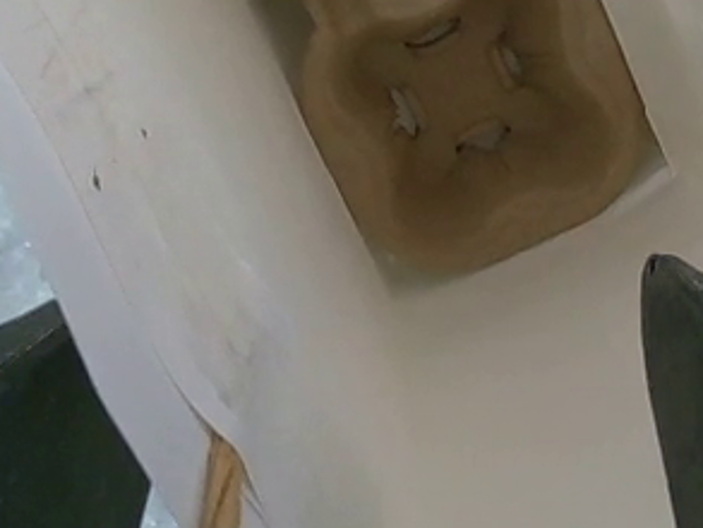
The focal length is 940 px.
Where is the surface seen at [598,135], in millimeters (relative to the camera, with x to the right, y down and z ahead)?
(87, -45, 321)

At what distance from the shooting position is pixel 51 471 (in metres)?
0.107

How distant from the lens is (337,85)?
31.5 centimetres

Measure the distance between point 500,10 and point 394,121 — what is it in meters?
0.054

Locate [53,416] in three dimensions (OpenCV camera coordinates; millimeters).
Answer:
(-32, 16, 106)

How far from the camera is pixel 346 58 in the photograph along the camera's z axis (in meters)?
0.313

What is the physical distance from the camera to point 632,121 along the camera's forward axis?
31.7 centimetres

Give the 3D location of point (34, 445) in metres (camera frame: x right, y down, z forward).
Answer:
(-0.032, 0.018, 0.102)

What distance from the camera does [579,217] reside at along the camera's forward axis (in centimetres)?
32.9

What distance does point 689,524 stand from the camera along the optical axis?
12.2 cm

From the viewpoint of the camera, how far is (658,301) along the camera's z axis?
5.51 inches

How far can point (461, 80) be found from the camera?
0.336 m

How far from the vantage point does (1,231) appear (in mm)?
373
